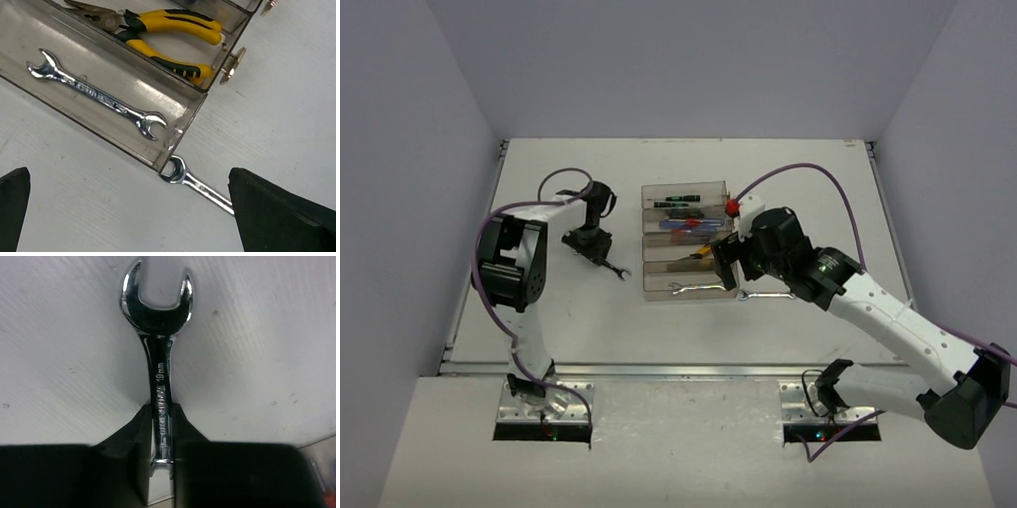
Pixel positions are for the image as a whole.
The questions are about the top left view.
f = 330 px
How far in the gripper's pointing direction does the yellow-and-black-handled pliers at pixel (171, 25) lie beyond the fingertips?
20.3 cm
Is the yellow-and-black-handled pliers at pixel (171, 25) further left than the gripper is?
no
